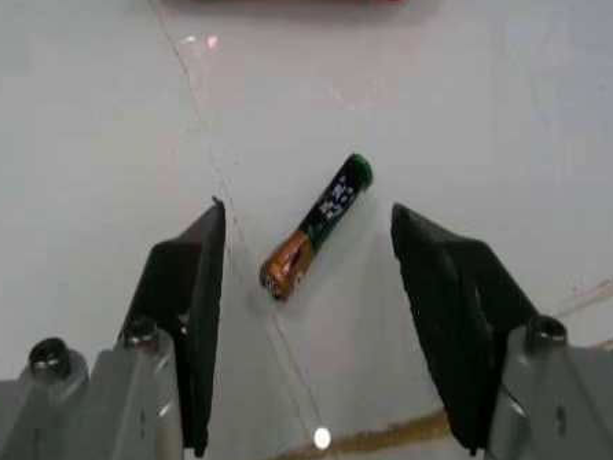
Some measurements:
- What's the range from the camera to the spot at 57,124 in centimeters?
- Approximately 16.5 cm
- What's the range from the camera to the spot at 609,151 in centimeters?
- Approximately 14.5 cm
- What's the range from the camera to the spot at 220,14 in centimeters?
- Approximately 19.3 cm
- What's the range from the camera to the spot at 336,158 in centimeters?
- Approximately 14.8 cm
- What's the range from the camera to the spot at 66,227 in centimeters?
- Approximately 14.0 cm
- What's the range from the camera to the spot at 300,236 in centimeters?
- Approximately 12.5 cm
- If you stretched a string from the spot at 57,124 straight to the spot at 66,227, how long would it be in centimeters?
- Approximately 4.4 cm
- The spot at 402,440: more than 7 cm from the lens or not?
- Yes
